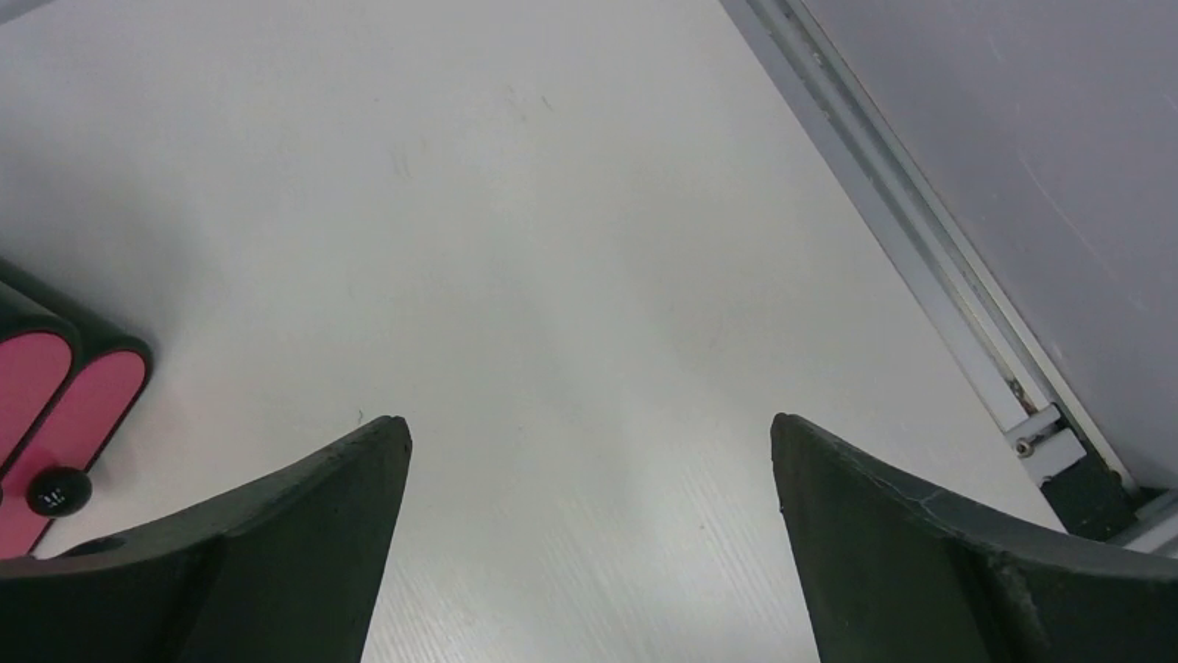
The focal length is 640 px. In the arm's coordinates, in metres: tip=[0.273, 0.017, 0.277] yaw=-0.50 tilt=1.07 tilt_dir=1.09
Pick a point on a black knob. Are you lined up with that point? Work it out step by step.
Black knob: pixel (59, 492)
Going straight down, the gripper lands at: (601, 458)
Error right in the image ≈ -0.315 m
Error up in the image ≈ -0.023 m
Image right, in the arm's axes = (cos(yaw), sin(yaw)) = (cos(-0.50), sin(-0.50)) = (0.878, -0.479)
Image up, in the arm's axes = (-sin(yaw), cos(yaw)) = (0.479, 0.878)
Move = error right × image right + error up × image up = -0.315 × (0.878, -0.479) + (-0.023) × (0.479, 0.878) = (-0.288, 0.131) m
New position = tip + move = (0.273, 0.017) + (-0.288, 0.131) = (-0.015, 0.148) m
Length of the move = √((-0.288)² + 0.131²) = 0.316 m
Lined up (within 0.02 m)? 0.316 ≥ 0.02, so no
